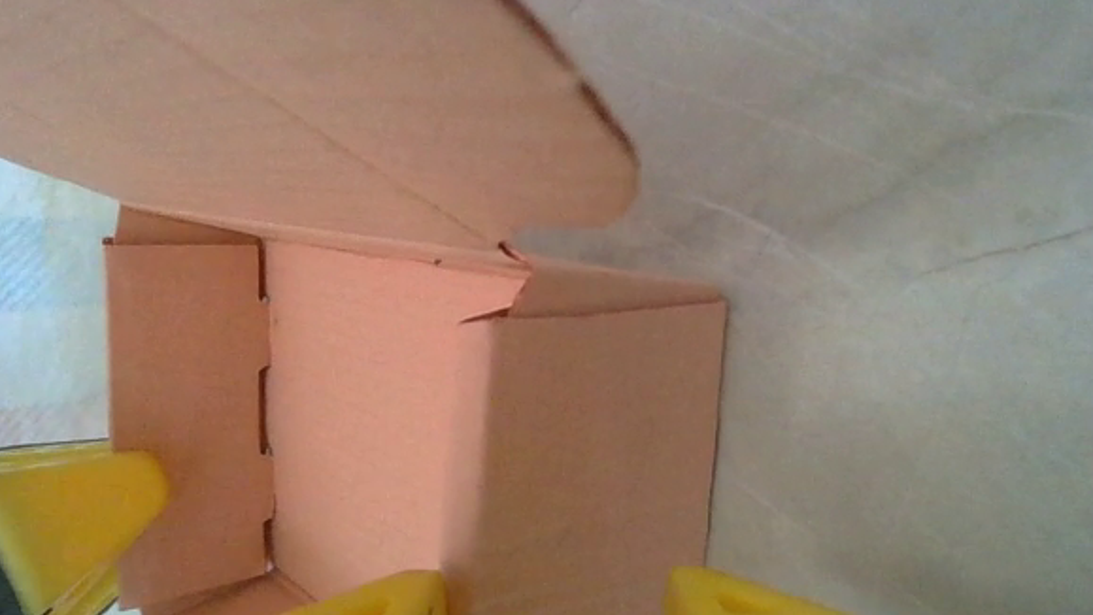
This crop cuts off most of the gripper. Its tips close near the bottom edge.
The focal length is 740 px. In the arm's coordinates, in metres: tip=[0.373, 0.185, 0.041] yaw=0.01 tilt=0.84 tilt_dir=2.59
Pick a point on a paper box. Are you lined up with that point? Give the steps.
Paper box: at (280, 372)
Going straight down, the gripper lands at: (554, 606)
Offset right in the picture ≈ -0.129 m
Offset up in the picture ≈ 0.018 m
Picture right, in the arm's axes = (cos(yaw), sin(yaw)) = (cos(0.01), sin(0.01)) = (1.000, 0.010)
Picture up, in the arm's axes = (-sin(yaw), cos(yaw)) = (-0.010, 1.000)
Move = offset right × picture right + offset up × picture up = -0.129 × (1.000, 0.010) + 0.018 × (-0.010, 1.000) = (-0.129, 0.017) m
Target = tip + move = (0.373, 0.185) + (-0.129, 0.017) = (0.244, 0.202) m
Length of the move = √((-0.129)² + 0.017²) = 0.130 m
Lined up (within 0.02 m)? 0.130 ≥ 0.02, so no
